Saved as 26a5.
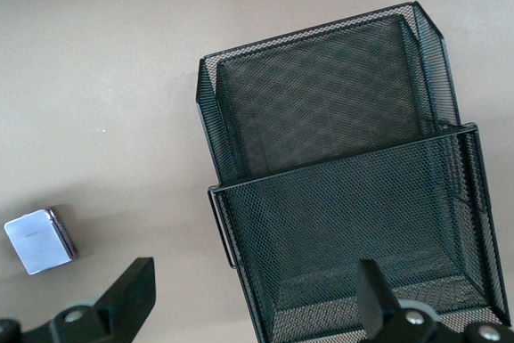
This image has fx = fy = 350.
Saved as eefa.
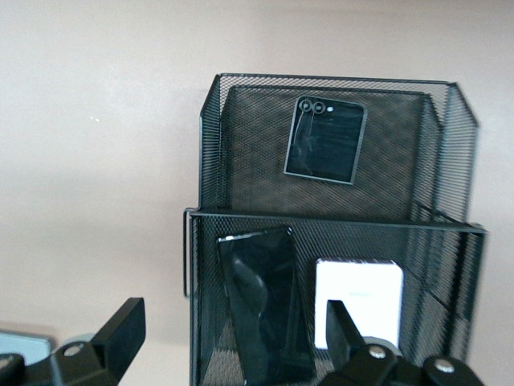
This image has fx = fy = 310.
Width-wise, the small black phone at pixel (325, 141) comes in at 7 cm.
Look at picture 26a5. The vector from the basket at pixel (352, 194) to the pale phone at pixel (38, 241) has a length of 46 cm.
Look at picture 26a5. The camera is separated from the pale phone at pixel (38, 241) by 50 cm.
